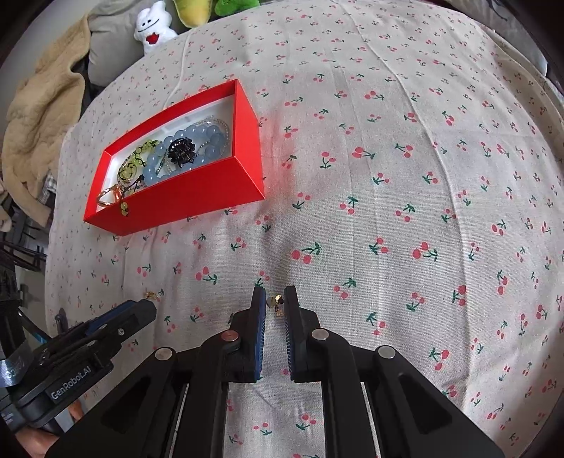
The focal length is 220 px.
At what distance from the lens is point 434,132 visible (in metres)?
0.13

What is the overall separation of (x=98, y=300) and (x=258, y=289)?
226 mm

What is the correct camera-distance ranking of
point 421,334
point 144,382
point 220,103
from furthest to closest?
point 220,103 → point 421,334 → point 144,382

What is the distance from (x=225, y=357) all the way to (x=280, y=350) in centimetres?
6.5

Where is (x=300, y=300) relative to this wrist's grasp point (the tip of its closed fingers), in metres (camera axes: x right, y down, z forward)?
(0.014, 0.003, 0.003)

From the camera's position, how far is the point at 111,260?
19.7 centimetres

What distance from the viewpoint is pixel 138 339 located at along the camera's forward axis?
0.522ft

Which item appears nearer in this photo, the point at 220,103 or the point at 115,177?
the point at 220,103

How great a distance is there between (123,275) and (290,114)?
9.27 inches

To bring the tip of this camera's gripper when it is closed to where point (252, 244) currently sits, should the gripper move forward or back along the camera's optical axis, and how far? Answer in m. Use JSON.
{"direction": "forward", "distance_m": 0.028}

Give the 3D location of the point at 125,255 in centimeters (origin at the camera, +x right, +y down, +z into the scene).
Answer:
(-16.2, 1.9, 19.1)

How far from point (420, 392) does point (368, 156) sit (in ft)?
0.50

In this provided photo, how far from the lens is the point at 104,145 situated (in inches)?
11.31

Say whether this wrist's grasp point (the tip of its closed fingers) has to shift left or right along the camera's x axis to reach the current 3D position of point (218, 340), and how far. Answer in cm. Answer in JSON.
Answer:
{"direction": "left", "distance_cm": 2.3}

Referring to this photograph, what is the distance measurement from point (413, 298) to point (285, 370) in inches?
3.60

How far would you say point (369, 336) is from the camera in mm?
112

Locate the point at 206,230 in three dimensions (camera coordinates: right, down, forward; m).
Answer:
(-0.057, -0.006, 0.171)

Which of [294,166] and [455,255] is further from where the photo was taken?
[294,166]

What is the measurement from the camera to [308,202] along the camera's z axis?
0.486 feet

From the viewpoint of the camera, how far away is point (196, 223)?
177 millimetres

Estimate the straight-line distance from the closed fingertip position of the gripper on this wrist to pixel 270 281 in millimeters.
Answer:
18

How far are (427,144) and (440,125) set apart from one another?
3.5cm

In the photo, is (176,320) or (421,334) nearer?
(421,334)

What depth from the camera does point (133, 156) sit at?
0.580 feet

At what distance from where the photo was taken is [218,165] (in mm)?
122

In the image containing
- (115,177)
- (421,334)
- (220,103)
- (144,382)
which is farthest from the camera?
(115,177)

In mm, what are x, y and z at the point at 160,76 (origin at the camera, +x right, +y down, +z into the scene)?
(-217, -303, 279)
